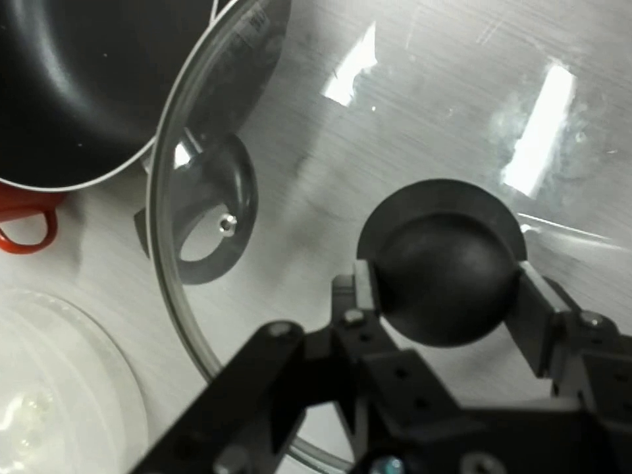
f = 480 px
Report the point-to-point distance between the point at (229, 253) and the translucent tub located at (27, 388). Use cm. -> around 37.3 cm
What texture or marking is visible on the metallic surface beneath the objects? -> The surface bears fine, brushed streaks.
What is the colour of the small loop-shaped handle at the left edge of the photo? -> Red-orange
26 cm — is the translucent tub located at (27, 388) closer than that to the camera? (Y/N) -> N
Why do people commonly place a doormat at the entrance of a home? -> A doormat allows people to wipe dirt and moisture from their shoes before entering.
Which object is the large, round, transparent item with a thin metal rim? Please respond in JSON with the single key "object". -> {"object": "glass lid"}
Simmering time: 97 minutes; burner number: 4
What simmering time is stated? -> 97 minutes
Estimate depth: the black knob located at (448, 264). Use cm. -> around 14.6 cm
